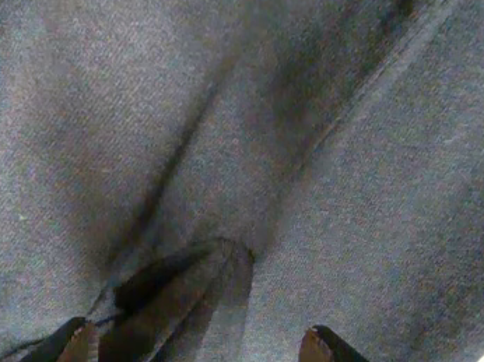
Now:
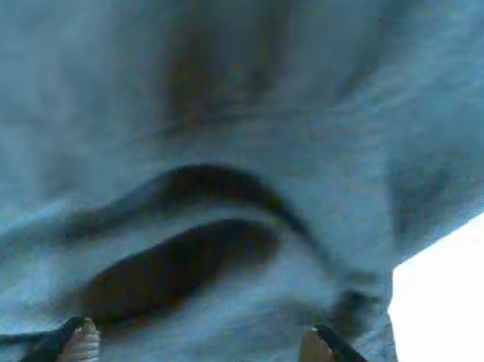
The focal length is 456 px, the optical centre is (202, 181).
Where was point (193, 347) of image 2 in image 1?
out of view
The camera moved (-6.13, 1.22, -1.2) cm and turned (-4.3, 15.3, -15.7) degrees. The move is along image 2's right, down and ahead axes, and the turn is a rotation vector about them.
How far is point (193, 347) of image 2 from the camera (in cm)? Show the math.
Match in image 1: out of view, so can't triangulate
Estimated depth ~ 14.6 cm
